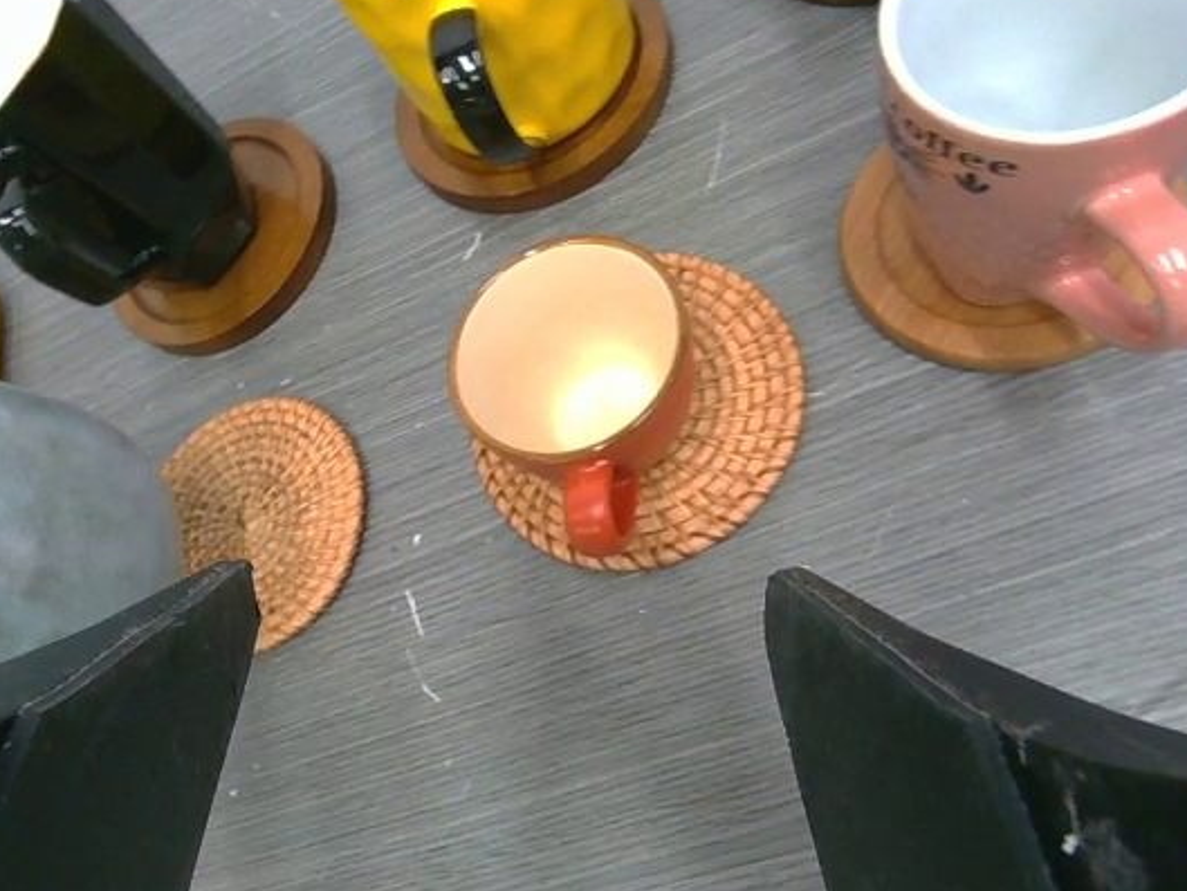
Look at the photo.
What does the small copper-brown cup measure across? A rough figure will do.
6 centimetres
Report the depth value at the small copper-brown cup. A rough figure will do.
23 centimetres
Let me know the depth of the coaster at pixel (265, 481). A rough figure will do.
32 centimetres
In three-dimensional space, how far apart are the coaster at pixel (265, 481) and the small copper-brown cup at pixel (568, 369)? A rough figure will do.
14 centimetres
